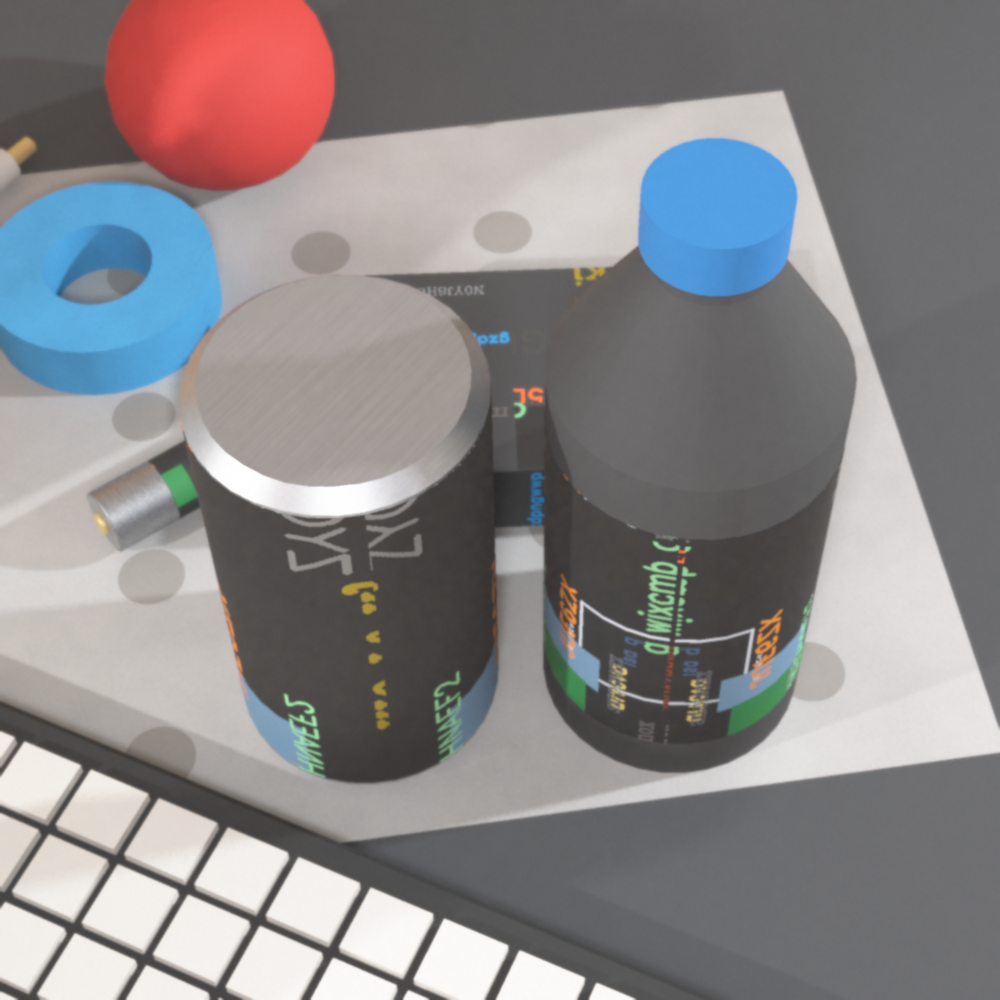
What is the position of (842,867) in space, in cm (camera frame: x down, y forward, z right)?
(8.9, 48.0, 8.3)

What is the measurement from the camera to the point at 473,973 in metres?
0.45

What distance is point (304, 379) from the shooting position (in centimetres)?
41.4

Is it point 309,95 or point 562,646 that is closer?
point 562,646

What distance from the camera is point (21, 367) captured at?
57.3cm

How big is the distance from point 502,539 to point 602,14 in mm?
220

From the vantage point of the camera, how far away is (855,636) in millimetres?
518

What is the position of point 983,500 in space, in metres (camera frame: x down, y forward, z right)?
(0.000, 0.545, 0.134)

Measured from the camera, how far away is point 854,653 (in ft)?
1.69

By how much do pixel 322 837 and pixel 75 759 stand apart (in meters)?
0.07

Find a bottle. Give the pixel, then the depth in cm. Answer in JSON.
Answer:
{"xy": [690, 469], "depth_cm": 39.8}

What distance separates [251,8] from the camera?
576 millimetres

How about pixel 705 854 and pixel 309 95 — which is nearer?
pixel 705 854

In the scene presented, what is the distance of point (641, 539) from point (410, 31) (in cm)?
30.3

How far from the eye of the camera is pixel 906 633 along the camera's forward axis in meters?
0.52

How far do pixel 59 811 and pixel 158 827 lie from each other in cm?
2.6

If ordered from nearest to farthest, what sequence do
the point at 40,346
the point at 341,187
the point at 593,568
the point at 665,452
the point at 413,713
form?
the point at 665,452 < the point at 593,568 < the point at 413,713 < the point at 40,346 < the point at 341,187

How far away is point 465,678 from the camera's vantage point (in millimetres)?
472
